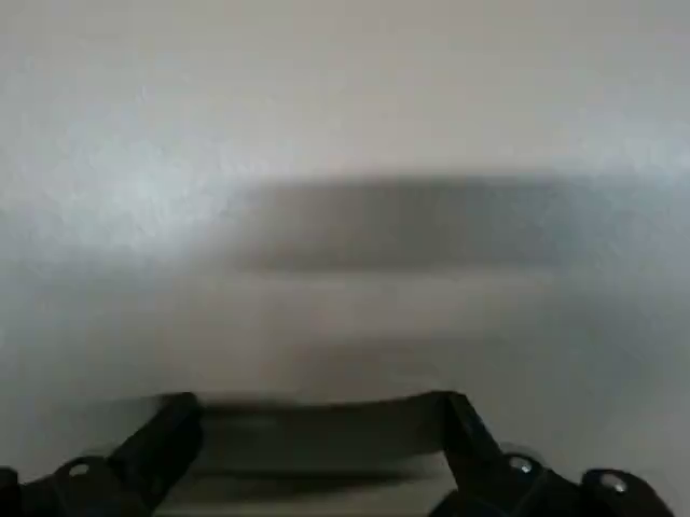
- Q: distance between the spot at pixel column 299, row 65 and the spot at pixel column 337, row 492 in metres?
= 0.143
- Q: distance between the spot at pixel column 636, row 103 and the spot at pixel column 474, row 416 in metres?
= 0.111
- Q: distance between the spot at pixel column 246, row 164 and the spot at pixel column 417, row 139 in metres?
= 0.055
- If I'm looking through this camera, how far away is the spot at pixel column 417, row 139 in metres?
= 0.132
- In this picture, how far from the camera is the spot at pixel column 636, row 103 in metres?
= 0.133
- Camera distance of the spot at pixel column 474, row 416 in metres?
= 0.121
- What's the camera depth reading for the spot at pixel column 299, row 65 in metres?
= 0.129
